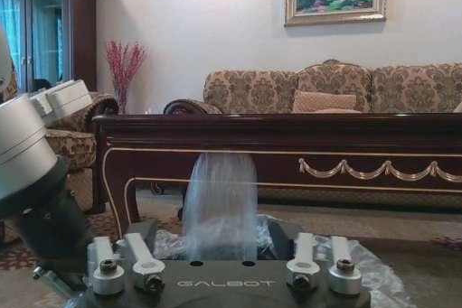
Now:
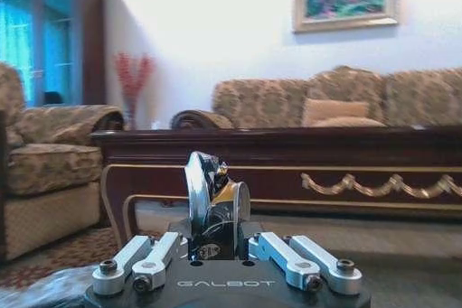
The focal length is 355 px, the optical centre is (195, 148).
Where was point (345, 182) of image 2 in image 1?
[338, 166]
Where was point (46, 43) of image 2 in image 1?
[36, 30]
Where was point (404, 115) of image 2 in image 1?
[390, 108]
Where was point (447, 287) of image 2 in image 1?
[428, 268]
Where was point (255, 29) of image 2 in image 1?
[247, 20]
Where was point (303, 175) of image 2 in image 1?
[299, 159]
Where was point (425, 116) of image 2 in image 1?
[409, 110]
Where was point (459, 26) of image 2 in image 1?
[444, 23]
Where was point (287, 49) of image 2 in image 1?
[278, 41]
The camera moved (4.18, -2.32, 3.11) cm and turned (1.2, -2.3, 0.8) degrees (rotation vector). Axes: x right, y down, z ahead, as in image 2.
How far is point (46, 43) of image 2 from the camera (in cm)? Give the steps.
Match in image 1: (36, 30)
Lens distortion: small
Corrected for the turn = (36, 30) rotated by (-1.2, 2.3, -0.8) degrees = (52, 42)
Disparity in x = 52 − 46 = 6 px, too small to triangulate
Depth by eye ≈ 326.6 cm
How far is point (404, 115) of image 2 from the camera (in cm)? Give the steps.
Match in image 1: (390, 108)
Lens distortion: small
Corrected for the turn = (390, 108) rotated by (-1.2, 2.3, -0.8) degrees = (408, 112)
Disparity in x = 408 − 404 = 4 px, too small to triangulate
Depth by eye ≈ 244.4 cm
